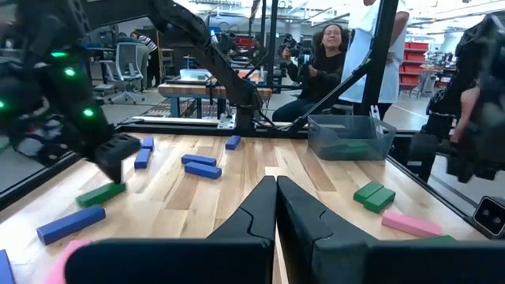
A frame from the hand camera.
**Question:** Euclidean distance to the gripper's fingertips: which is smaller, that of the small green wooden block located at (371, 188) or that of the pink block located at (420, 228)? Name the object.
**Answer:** The pink block.

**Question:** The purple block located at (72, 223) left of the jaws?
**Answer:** Yes.

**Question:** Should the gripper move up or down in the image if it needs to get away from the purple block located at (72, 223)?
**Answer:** Up.

